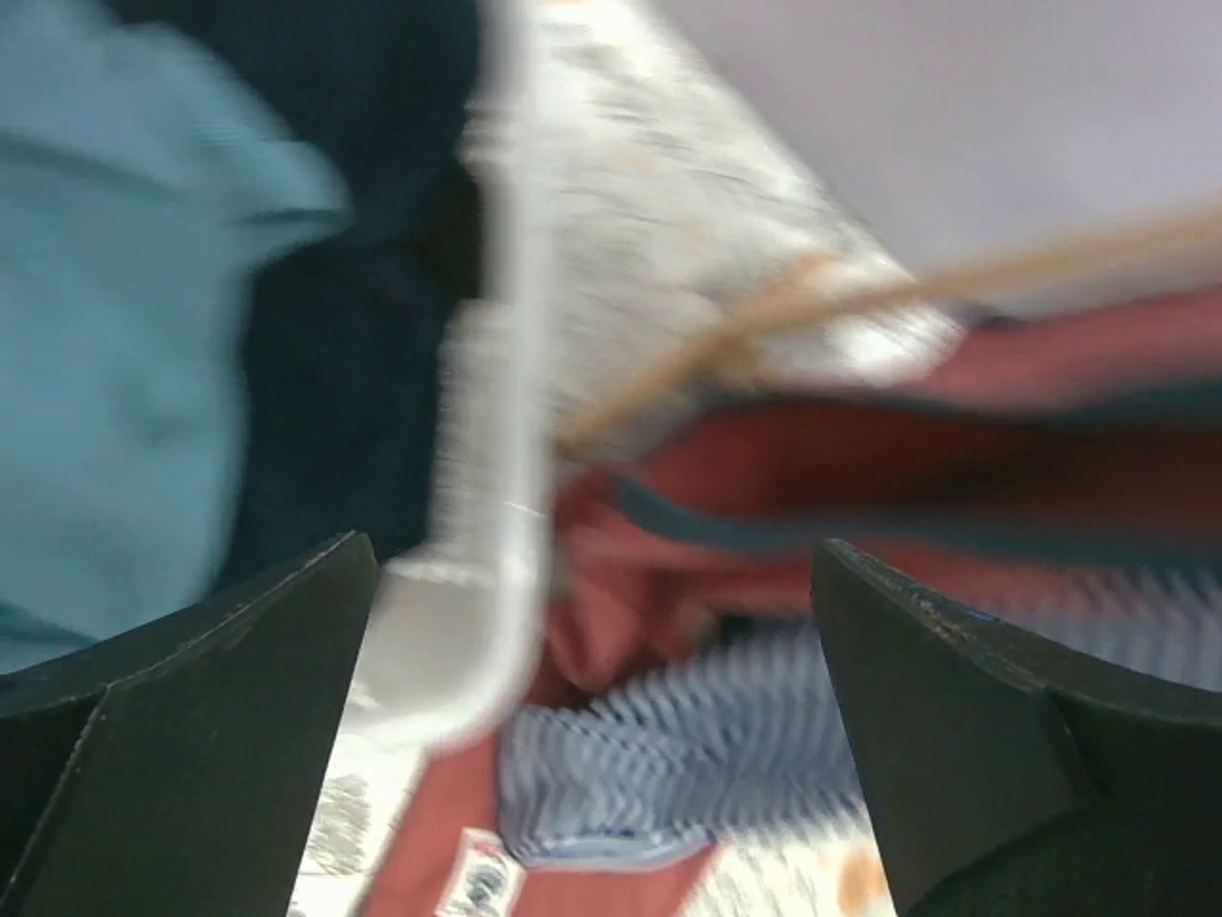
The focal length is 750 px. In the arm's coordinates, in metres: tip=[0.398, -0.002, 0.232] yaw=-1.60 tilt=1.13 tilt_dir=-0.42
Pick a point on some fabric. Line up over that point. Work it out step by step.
Fabric: pixel (155, 182)
Where the gripper would land: (281, 553)
Error right in the image: about -0.068 m
Error up in the image: about 0.099 m
Image right, in the arm's axes = (cos(yaw), sin(yaw)) = (cos(-1.60), sin(-1.60)) = (-0.029, -1.000)
Image up, in the arm's axes = (-sin(yaw), cos(yaw)) = (1.000, -0.029)
Move = error right * image right + error up * image up = -0.068 * (-0.029, -1.000) + 0.099 * (1.000, -0.029) = (0.101, 0.065) m
Target = tip + move = (0.398, -0.002) + (0.101, 0.065) = (0.499, 0.063) m
Length of the move = sqrt(0.101^2 + 0.065^2) = 0.120 m
Lined up to begin with (within 0.02 m)? 0.120 >= 0.02, so no
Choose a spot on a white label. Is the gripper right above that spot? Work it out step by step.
White label: pixel (485, 879)
Where the gripper would land: (281, 553)
Error right in the image: about 0.102 m
Error up in the image: about -0.156 m
Image right, in the arm's axes = (cos(yaw), sin(yaw)) = (cos(-1.60), sin(-1.60)) = (-0.029, -1.000)
Image up, in the arm's axes = (-sin(yaw), cos(yaw)) = (1.000, -0.029)
Move = error right * image right + error up * image up = 0.102 * (-0.029, -1.000) + (-0.156) * (1.000, -0.029) = (-0.159, -0.097) m
Target = tip + move = (0.398, -0.002) + (-0.159, -0.097) = (0.239, -0.099) m
Length of the move = sqrt((-0.159)^2 + (-0.097)^2) = 0.186 m
Lined up (within 0.02 m)? 0.186 >= 0.02, so no
